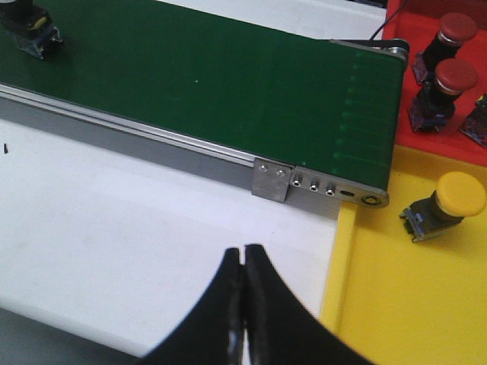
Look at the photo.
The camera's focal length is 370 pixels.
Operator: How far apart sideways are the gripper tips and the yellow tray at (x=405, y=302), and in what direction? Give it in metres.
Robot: right: 0.137
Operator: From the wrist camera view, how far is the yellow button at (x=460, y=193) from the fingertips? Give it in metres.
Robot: 0.243
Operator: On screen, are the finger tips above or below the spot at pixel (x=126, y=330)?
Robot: above
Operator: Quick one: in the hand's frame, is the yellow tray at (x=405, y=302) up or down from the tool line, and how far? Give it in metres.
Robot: down: 0.148
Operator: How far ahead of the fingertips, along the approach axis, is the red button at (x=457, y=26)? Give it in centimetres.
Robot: 31.4
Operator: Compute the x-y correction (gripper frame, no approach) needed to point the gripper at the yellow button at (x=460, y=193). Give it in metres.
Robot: right: 0.166, down: 0.046
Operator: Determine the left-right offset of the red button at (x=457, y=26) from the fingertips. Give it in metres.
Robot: right: 0.214
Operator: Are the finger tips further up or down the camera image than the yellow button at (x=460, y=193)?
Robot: down
